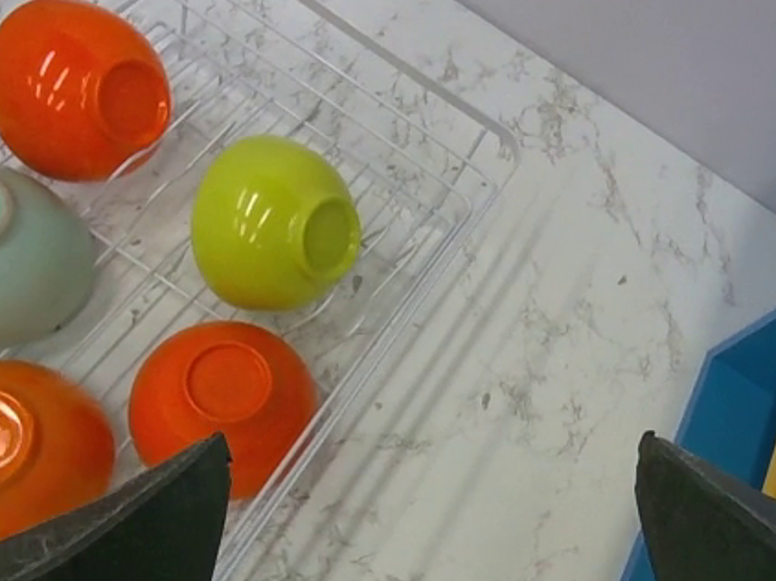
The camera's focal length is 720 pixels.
depth to the orange-outside bowl at (228,379): 16 inches
required jaw opening for the orange bowl at (78,85): 4 inches
Distance (the orange-outside bowl at (228,379), the orange bowl at (78,85)): 7 inches
the lime-green bowl at (273,227) measured width: 4 inches
more remote of the dish rack at (262,61) and the orange bowl at (78,85): the dish rack
